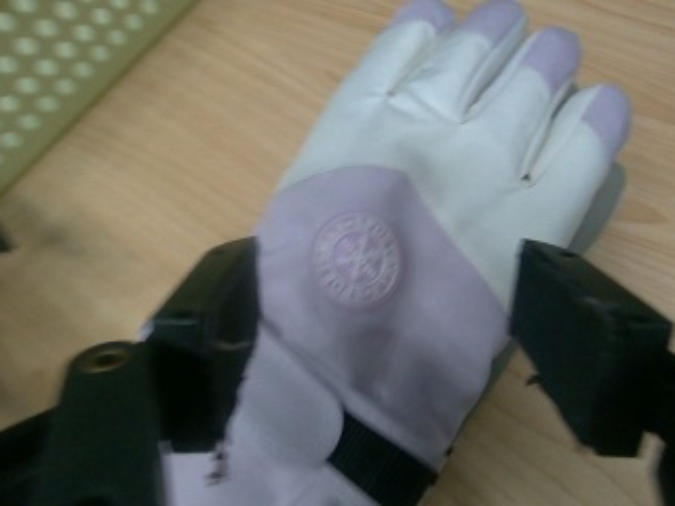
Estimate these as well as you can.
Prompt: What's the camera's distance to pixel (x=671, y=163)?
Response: 212 mm

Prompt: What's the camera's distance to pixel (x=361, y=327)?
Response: 135 mm

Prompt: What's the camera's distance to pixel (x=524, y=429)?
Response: 181 mm

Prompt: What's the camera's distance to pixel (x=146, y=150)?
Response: 274 mm

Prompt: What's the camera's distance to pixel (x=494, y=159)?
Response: 150 mm

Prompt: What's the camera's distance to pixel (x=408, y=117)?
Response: 158 mm

